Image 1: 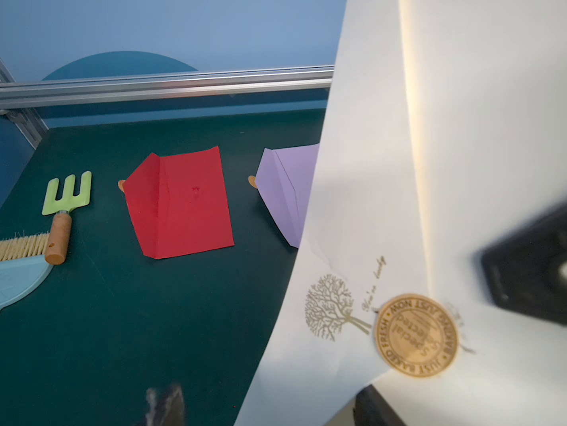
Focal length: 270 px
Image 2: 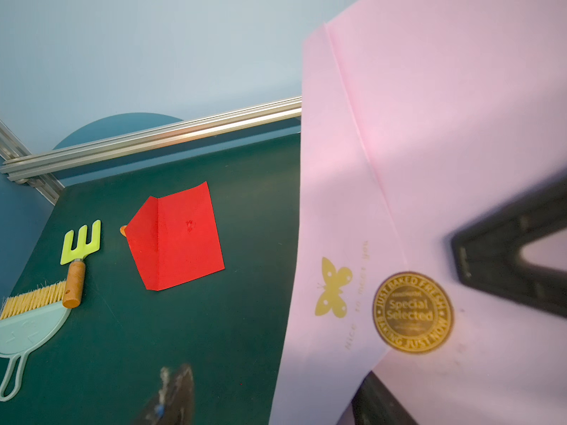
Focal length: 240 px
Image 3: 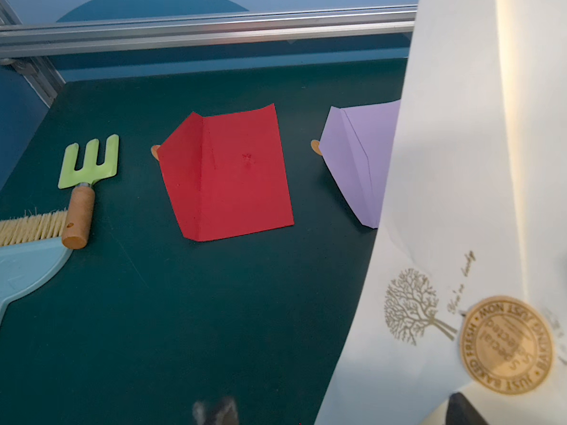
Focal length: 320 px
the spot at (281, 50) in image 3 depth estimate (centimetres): 55
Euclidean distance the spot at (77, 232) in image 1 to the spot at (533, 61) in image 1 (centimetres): 48
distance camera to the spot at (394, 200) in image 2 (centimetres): 9
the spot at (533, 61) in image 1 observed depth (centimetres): 7
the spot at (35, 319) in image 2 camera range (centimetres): 33
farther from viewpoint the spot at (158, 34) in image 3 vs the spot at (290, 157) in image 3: spot at (158, 34) in image 3
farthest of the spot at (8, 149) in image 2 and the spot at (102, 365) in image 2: spot at (8, 149) in image 2
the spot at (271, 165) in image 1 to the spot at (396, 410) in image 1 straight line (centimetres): 42
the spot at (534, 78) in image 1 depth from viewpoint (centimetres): 7
